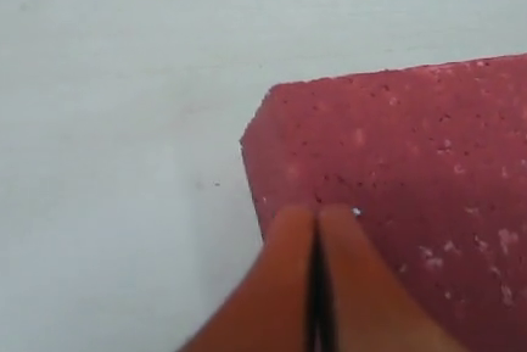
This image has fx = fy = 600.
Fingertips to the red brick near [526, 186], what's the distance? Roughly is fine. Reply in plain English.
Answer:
Measured from the fingertips, the red brick near [526, 186] is 8 cm away.
